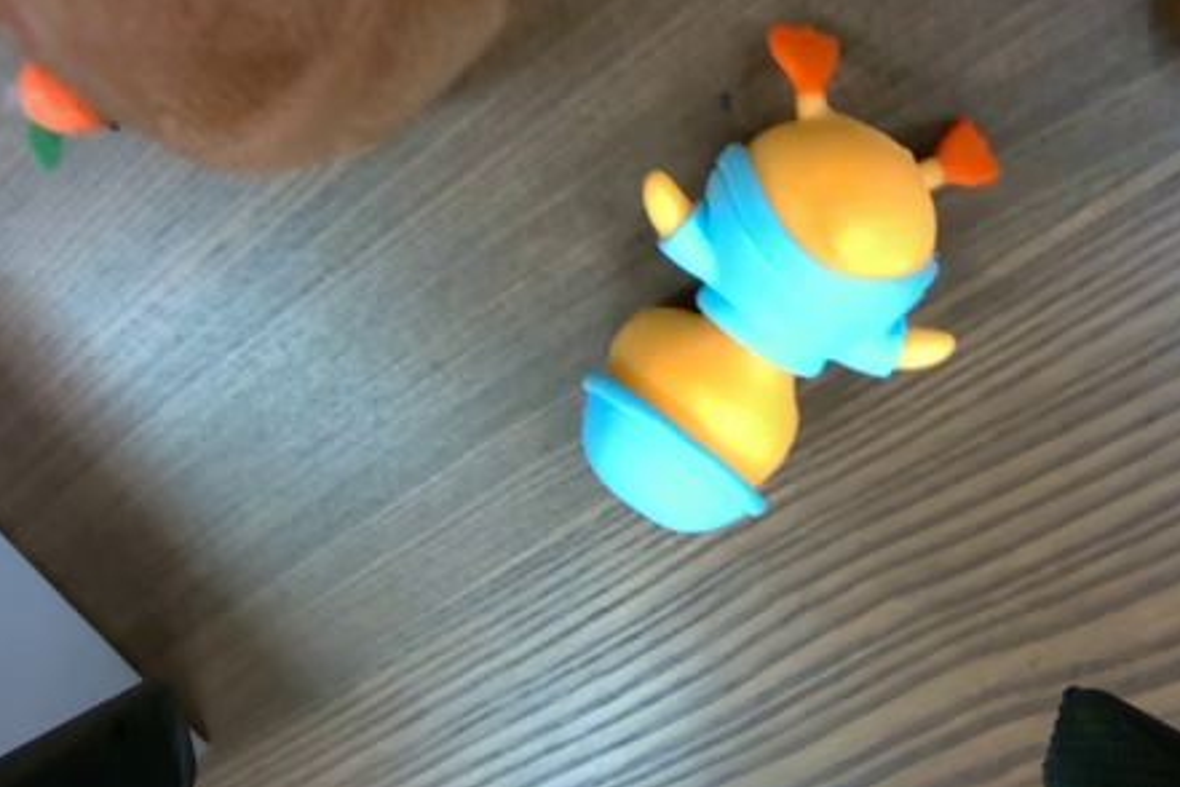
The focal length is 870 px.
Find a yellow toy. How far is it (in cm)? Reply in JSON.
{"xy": [804, 244], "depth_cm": 17.7}
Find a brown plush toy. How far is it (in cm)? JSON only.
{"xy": [255, 44], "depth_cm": 14.4}
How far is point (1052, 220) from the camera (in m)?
0.211
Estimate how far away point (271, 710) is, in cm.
30.4
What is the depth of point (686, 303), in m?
0.231
